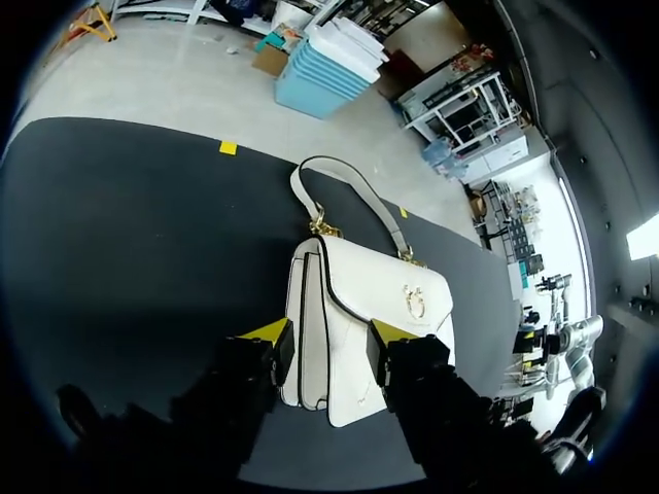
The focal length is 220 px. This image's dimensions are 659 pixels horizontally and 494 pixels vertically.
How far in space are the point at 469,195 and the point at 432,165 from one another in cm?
224.8

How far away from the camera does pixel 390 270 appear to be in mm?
173

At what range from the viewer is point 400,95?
9.393 ft

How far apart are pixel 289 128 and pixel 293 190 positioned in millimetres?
1380

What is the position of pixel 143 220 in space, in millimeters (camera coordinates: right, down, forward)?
(-139, -18, 119)

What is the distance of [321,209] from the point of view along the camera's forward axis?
0.733ft

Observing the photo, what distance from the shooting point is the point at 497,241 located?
4318 millimetres

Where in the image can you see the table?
[125, 227]

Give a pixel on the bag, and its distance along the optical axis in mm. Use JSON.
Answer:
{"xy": [366, 309], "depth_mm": 142}

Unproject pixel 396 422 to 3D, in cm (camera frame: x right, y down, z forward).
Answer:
(9.0, 23.6, 20.7)

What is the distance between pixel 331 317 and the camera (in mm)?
134

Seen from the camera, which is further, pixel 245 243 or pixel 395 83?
pixel 395 83

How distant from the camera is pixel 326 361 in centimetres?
12.5

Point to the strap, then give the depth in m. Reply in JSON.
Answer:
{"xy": [378, 207], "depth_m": 0.290}

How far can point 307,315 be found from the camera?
0.135 m

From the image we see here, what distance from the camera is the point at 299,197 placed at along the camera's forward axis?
0.214m

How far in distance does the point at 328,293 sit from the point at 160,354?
128 millimetres

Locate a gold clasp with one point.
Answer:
(413,303)

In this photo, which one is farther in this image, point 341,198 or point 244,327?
point 341,198

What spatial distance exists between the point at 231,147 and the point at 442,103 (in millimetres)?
3296

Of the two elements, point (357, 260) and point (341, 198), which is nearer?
point (357, 260)
